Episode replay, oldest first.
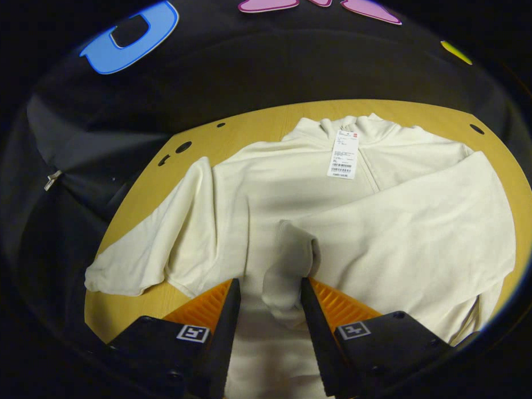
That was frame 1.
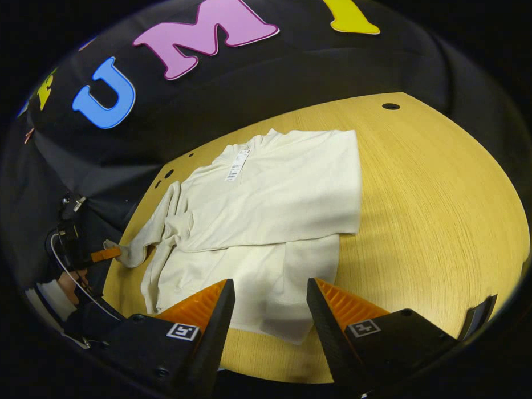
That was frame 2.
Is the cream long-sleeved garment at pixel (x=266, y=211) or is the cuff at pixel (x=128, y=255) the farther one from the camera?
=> The cuff.
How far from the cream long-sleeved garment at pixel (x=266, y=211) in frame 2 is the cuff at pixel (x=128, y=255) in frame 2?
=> approx 46.6 cm
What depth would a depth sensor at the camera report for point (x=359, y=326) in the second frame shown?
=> Depth: 5.9 cm.
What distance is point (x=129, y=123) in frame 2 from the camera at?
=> Depth: 50.4 cm.
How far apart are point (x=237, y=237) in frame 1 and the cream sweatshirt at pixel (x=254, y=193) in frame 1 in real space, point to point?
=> Around 7.5 cm.
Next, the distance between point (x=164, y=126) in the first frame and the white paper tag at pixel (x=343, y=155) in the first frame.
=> My estimate is 56.1 cm.
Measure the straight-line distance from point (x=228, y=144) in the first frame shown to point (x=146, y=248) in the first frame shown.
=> ~30.1 cm
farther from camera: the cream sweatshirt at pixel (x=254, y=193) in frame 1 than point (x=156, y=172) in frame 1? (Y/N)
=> N
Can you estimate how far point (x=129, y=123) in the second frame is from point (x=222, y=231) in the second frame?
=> 63.3 cm or so.
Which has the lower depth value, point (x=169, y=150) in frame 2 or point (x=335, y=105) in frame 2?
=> It looks like point (x=335, y=105) in frame 2 is nearer.
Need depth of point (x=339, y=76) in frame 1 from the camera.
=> The depth is 33.3 cm.
